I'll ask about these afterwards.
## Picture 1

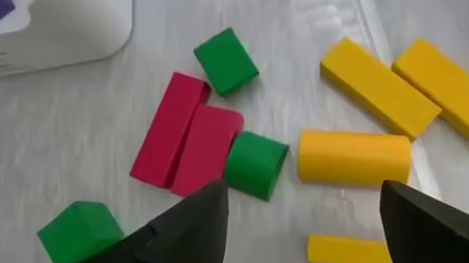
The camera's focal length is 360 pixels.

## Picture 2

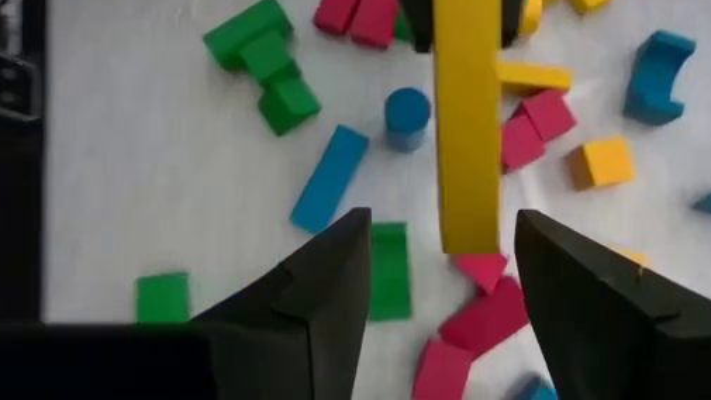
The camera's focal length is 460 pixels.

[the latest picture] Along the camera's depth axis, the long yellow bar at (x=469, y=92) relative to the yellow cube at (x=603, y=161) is closer.
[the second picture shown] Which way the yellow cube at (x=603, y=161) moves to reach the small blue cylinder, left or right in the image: left.
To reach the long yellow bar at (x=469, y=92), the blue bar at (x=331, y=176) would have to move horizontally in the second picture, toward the right.
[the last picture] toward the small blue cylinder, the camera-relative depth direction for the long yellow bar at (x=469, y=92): farther
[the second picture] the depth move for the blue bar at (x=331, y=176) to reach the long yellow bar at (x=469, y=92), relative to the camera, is closer
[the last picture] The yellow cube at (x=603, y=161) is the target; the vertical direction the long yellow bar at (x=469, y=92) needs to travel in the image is down.
